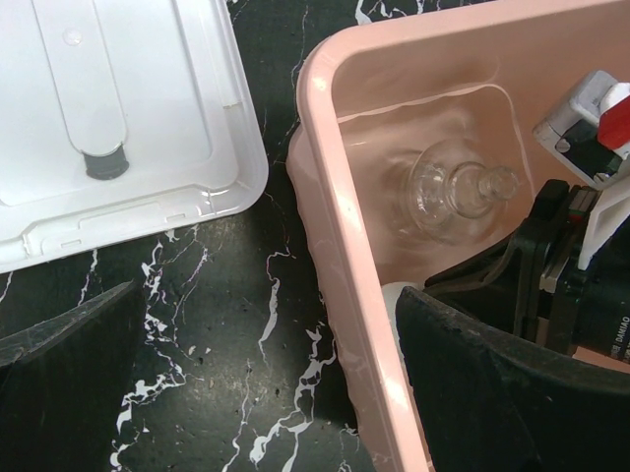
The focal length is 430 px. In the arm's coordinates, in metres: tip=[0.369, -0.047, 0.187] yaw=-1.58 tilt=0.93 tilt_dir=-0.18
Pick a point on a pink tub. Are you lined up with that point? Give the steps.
Pink tub: at (488, 46)
Where the gripper would land if it went straight down: (220, 274)
Error right in the picture ≈ 0.130 m
Error up in the picture ≈ 0.126 m
Picture right, in the arm's axes = (cos(yaw), sin(yaw)) = (cos(-1.58), sin(-1.58)) = (-0.009, -1.000)
Picture up, in the arm's axes = (-sin(yaw), cos(yaw)) = (1.000, -0.009)
Move = error right × picture right + error up × picture up = 0.130 × (-0.009, -1.000) + 0.126 × (1.000, -0.009) = (0.125, -0.131) m
Target = tip + move = (0.369, -0.047) + (0.125, -0.131) = (0.494, -0.178) m
Length of the move = √(0.125² + (-0.131)²) = 0.181 m
Lined up (within 0.02 m)? 0.181 ≥ 0.02, so no
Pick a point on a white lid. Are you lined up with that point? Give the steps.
White lid: at (39, 83)
Where the gripper would land if it went straight down: (220, 274)
Error right in the picture ≈ -0.125 m
Error up in the picture ≈ 0.132 m
Picture right, in the arm's axes = (cos(yaw), sin(yaw)) = (cos(-1.58), sin(-1.58)) = (-0.009, -1.000)
Picture up, in the arm's axes = (-sin(yaw), cos(yaw)) = (1.000, -0.009)
Move = error right × picture right + error up × picture up = -0.125 × (-0.009, -1.000) + 0.132 × (1.000, -0.009) = (0.133, 0.124) m
Target = tip + move = (0.369, -0.047) + (0.133, 0.124) = (0.502, 0.077) m
Length of the move = √(0.133² + 0.124²) = 0.182 m
Lined up (within 0.02 m)? 0.182 ≥ 0.02, so no
